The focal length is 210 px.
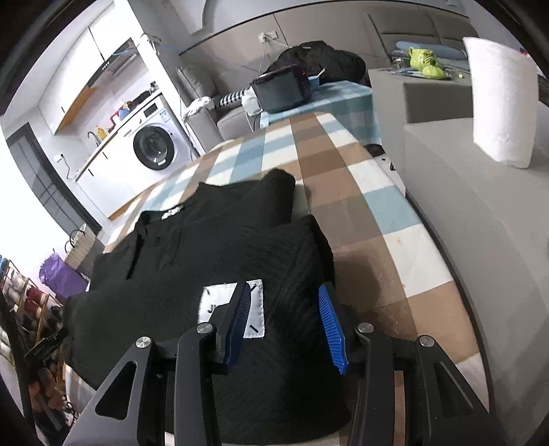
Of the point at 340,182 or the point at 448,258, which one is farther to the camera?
the point at 340,182

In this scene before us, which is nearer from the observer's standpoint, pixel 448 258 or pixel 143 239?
pixel 448 258

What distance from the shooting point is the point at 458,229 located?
0.154m

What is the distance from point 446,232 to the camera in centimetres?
18.1

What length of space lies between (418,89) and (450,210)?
1.590 ft

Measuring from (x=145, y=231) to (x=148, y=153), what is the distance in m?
2.326

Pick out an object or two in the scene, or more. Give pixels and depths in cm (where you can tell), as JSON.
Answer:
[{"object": "white label", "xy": [256, 312], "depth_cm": 14.1}, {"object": "paper roll", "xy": [503, 103]}]

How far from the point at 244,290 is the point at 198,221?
8.10 inches

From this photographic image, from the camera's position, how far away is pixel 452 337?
0.106m

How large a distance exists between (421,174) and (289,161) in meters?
0.224

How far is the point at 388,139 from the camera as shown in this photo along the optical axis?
0.743 metres

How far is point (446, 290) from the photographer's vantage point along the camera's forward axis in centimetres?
13.1

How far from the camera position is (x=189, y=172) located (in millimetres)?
547

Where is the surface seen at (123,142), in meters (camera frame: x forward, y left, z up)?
(1.832, 1.995, 1.184)

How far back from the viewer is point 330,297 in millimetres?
108

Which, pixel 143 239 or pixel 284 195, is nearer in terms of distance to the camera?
pixel 284 195

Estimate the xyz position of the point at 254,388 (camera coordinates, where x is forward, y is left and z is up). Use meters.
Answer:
(0.110, 0.020, -0.097)

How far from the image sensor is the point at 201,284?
182 mm
